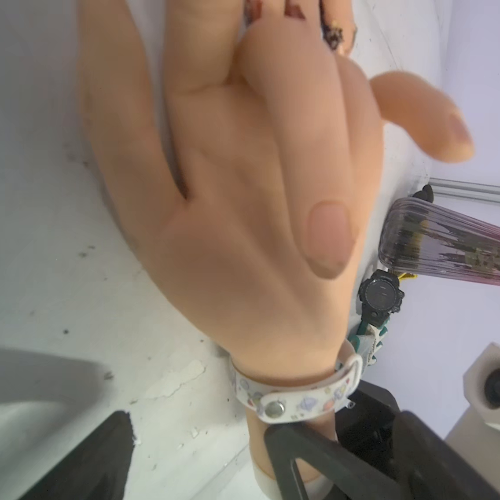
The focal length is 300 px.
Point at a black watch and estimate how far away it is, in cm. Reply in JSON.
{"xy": [380, 294], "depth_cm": 38.8}
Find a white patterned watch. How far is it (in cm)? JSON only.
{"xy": [280, 404], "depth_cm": 12.7}
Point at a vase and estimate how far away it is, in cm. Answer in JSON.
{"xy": [438, 243], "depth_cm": 41.0}
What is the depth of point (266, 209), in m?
0.09
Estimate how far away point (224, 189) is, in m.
0.09
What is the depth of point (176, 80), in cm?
8.2
